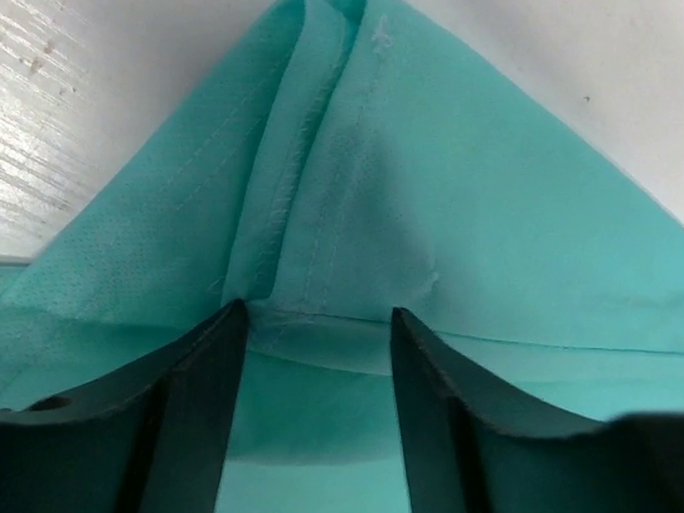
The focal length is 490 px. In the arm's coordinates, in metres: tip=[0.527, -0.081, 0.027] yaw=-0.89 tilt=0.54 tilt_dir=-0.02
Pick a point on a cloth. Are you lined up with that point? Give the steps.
Cloth: at (353, 172)
Where the gripper would land: (313, 311)
Error right in the picture: about 0.014 m
Error up in the picture: about 0.041 m
Picture right, in the arm's axes = (cos(yaw), sin(yaw)) = (cos(-0.89), sin(-0.89)) = (0.629, -0.777)
Picture up, in the arm's axes = (-sin(yaw), cos(yaw)) = (0.777, 0.629)
Move = error right * picture right + error up * picture up = 0.014 * (0.629, -0.777) + 0.041 * (0.777, 0.629) = (0.041, 0.015) m
Target = tip + move = (0.527, -0.081) + (0.041, 0.015) = (0.568, -0.066) m
Distance to move = sqrt(0.041^2 + 0.015^2) = 0.044 m
Lined up (within 0.02 m)? 0.044 >= 0.02, so no
